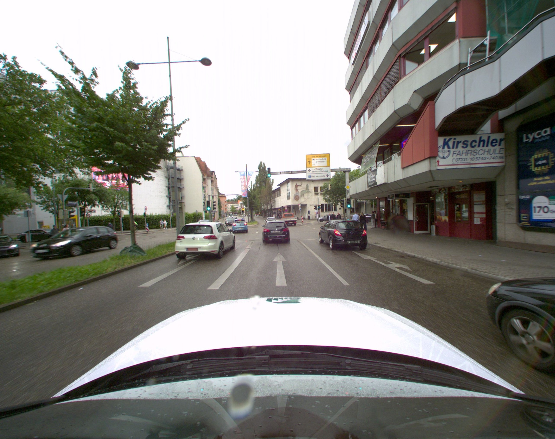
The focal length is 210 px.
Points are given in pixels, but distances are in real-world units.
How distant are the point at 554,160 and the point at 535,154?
2.05 ft

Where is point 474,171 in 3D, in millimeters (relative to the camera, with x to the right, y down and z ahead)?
(7964, -1901, 8353)

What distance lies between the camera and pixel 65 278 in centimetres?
526

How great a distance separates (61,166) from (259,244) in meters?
20.3

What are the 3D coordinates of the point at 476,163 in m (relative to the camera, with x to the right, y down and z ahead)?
(7.91, -2.17, 8.17)

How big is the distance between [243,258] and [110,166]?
582 cm

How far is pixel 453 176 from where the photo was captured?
8.52m

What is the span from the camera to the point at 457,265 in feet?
20.3

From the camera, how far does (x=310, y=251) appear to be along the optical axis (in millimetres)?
9420

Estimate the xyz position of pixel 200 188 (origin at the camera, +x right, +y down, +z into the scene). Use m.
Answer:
(-25.45, -10.09, 69.54)

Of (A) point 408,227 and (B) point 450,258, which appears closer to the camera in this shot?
(B) point 450,258

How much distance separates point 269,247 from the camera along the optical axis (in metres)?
11.5

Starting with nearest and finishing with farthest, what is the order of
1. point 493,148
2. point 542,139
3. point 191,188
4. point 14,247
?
point 542,139
point 493,148
point 14,247
point 191,188

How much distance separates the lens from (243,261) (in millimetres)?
7759

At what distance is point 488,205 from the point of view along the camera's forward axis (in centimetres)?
1013

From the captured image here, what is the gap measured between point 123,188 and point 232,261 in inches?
1401

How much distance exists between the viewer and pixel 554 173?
6.45 meters

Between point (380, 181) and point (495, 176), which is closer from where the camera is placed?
point (495, 176)

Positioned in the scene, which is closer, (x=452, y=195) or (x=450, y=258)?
(x=450, y=258)

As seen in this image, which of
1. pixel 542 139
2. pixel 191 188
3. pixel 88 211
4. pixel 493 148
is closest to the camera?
pixel 542 139

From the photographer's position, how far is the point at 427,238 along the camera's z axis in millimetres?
11896

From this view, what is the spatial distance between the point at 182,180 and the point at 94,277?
71.2 metres

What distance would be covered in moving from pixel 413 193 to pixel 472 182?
14.9ft
